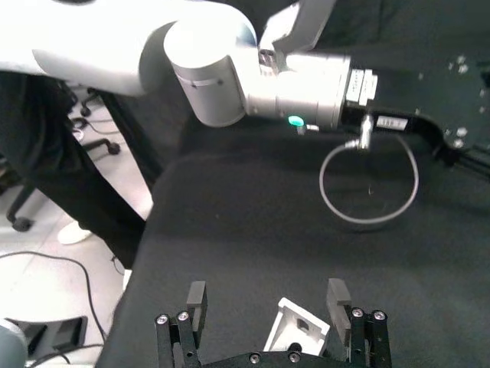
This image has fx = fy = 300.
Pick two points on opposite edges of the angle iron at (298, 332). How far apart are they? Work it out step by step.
Real span ≈ 3.5 cm
Opposite edges: (273, 324), (325, 341)
Span in pixels = √((325 − 273)² + (341 − 324)²) = 55 px
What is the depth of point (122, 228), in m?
0.898
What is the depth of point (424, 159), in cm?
33.8
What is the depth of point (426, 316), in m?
0.221
